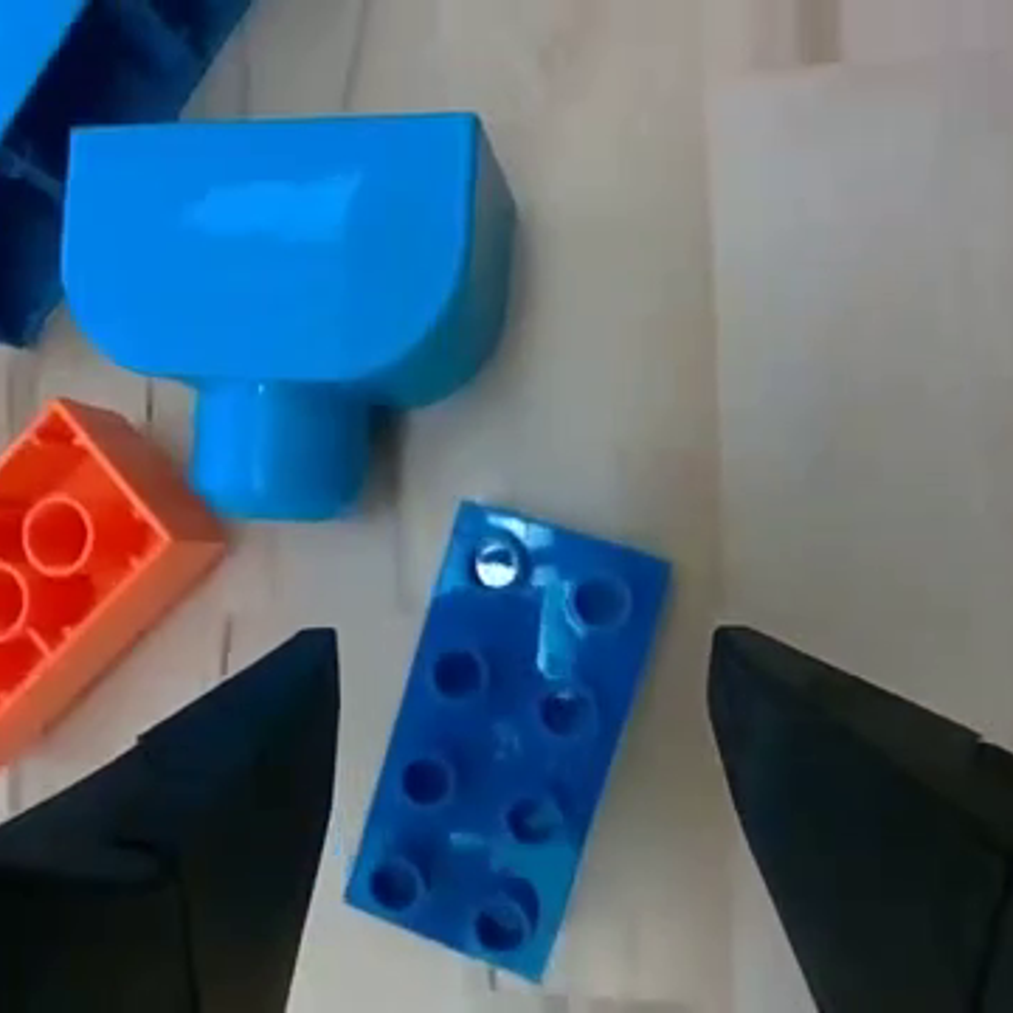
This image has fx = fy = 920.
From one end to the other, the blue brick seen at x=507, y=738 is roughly 0.063 m.
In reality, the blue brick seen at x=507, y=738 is 0.032 m wide.
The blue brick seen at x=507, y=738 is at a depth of 0.132 m.
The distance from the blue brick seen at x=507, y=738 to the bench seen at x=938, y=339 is 0.090 m.
